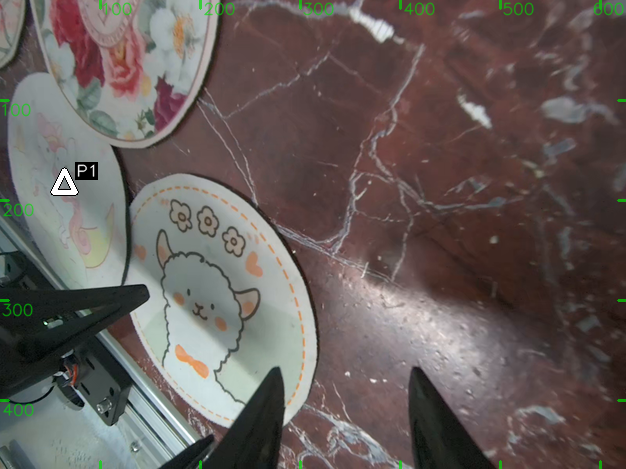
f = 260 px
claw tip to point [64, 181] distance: 28.1cm
